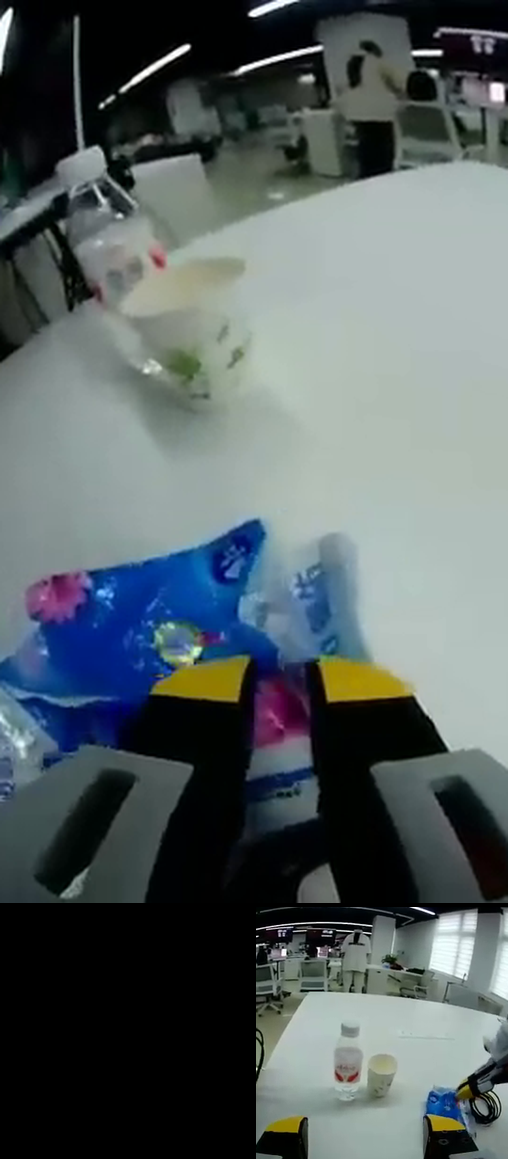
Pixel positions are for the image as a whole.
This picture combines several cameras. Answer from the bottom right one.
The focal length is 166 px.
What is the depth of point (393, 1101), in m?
0.37
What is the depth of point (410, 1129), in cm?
30.4
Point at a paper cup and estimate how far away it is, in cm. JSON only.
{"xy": [382, 1075], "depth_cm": 32.8}
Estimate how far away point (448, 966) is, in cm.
351.6
